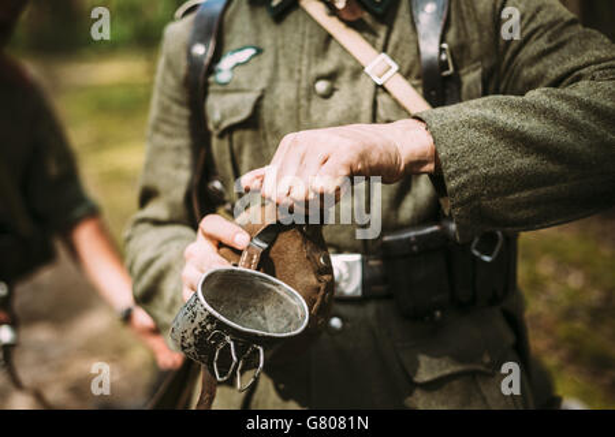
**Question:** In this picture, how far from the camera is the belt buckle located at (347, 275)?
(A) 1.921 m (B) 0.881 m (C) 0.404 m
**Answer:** (B) 0.881 m

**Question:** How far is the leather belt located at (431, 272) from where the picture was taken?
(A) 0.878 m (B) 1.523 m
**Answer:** (A) 0.878 m

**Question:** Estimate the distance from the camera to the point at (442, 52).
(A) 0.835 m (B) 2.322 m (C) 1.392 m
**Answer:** (A) 0.835 m

